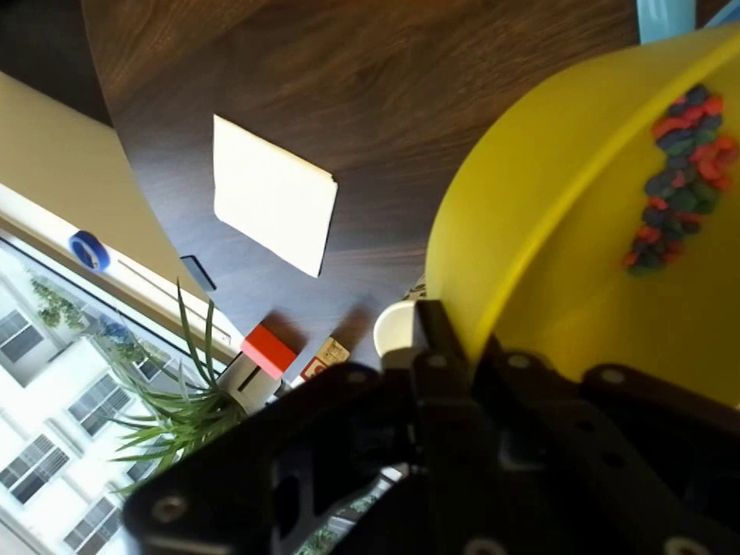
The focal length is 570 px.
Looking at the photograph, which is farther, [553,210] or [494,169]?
[494,169]

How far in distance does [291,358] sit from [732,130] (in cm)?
52.8

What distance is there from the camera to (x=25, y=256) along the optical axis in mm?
1346

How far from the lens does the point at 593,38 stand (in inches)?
11.79

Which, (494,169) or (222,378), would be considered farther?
(222,378)

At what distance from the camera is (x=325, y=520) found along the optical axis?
0.369ft

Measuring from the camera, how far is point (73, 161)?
4.266 feet

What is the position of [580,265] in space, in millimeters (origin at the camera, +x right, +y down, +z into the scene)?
(84, -5, 232)

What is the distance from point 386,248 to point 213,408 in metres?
0.621

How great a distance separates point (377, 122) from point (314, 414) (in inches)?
12.72

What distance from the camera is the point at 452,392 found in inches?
4.50

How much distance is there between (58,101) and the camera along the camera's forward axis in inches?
55.25

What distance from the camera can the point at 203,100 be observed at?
1.548 feet

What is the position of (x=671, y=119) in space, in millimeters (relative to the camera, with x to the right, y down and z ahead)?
(101, -53, 195)

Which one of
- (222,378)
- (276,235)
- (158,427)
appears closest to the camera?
(276,235)

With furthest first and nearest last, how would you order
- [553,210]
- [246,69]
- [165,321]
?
[165,321] > [246,69] > [553,210]

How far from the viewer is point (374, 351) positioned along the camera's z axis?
581 millimetres

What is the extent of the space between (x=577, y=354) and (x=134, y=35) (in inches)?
16.98

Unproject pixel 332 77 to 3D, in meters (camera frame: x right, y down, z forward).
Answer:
(-0.026, -0.140, 0.395)

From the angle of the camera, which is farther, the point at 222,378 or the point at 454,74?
the point at 222,378

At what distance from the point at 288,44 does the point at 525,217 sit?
0.321 m

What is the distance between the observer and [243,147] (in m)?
0.482

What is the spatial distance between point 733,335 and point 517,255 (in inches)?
5.56
